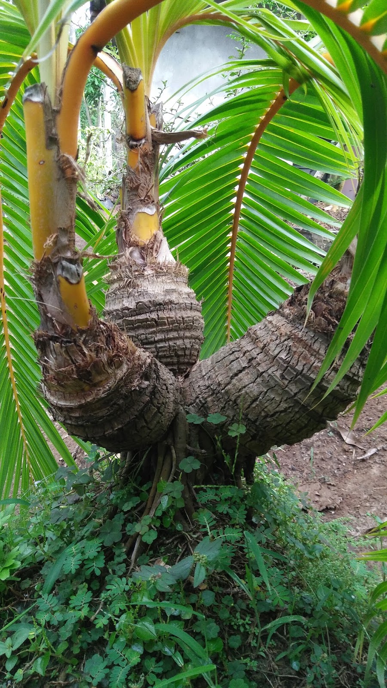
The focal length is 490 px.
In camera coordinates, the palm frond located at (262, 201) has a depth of 170 centimetres.
